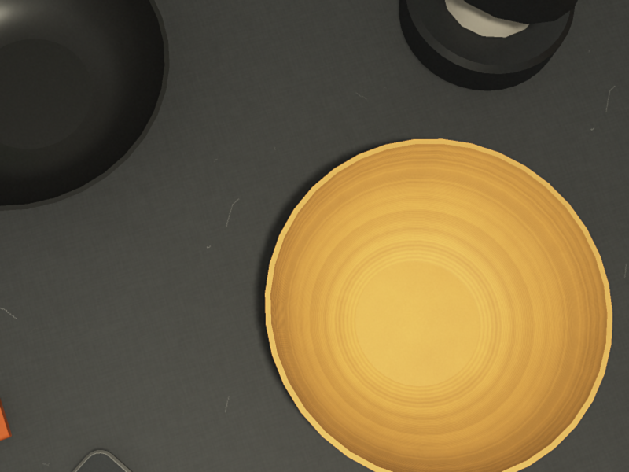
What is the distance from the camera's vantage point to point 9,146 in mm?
558

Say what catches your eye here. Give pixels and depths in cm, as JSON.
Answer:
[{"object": "bowl", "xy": [438, 310], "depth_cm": 55.1}]

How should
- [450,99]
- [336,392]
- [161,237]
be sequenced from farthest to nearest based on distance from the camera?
[450,99], [161,237], [336,392]

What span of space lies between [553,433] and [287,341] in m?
0.157

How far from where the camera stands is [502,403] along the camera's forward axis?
52.2cm

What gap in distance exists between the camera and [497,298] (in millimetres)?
552

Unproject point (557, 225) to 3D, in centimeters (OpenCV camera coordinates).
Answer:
(14.5, -0.6, 51.4)

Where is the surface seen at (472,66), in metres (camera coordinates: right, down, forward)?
(0.103, -0.111, 0.563)

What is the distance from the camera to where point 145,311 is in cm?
54.2

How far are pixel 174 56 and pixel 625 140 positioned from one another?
1.030 ft

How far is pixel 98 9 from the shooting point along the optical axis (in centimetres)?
57.1

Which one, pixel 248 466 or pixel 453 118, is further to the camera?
pixel 453 118

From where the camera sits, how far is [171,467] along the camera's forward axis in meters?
0.520

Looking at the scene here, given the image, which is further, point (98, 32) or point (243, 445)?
point (98, 32)

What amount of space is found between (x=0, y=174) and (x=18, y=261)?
56 mm

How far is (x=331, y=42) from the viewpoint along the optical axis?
0.597 metres

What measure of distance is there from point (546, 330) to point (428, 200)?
108 millimetres

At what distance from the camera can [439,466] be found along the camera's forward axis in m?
0.483
